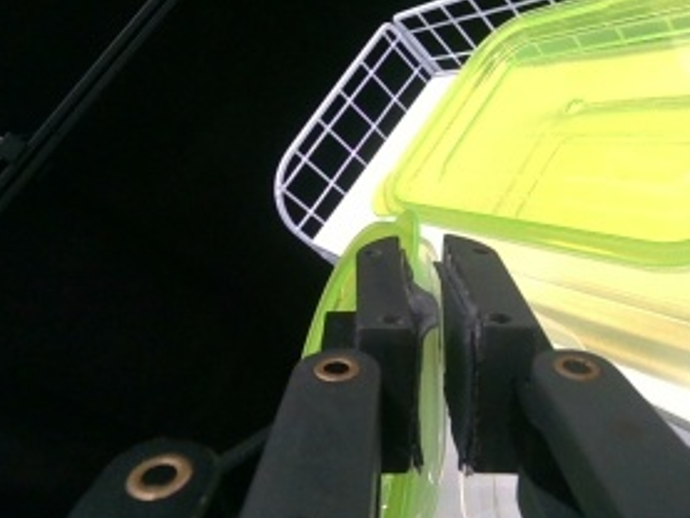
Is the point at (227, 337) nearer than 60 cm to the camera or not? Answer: No
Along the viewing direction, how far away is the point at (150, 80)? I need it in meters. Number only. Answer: 1.073
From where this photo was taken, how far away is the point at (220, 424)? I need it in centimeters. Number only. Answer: 130.4
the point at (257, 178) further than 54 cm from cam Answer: Yes
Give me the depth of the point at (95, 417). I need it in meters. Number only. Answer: 1.173
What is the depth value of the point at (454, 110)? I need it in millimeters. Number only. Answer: 230
